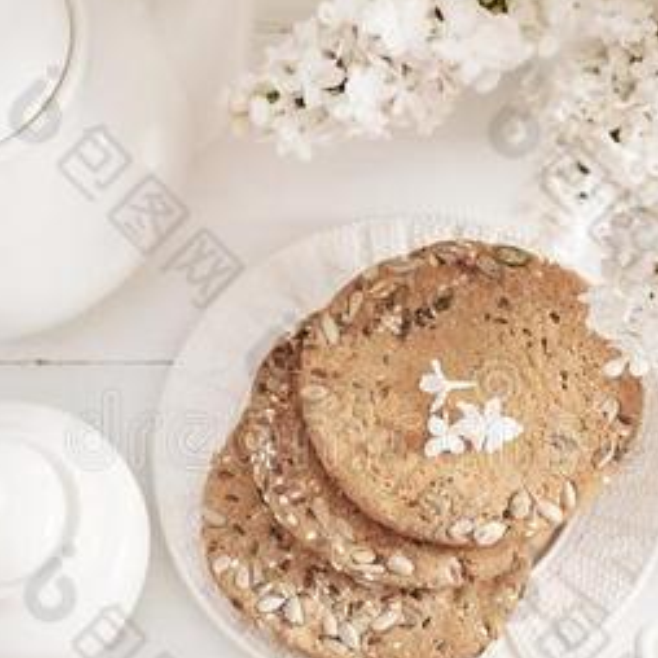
[INFO] distance from camera to the stack of cookies: 105.9 centimeters
[INFO] distance the white plate at [221, 397] to the stack of cookies at [415, 459]: 9.4 centimeters
[INFO] straight-line distance the spot at [374, 182] to the white ceramic sugar bowl at [6, 542]: 22.3 centimeters
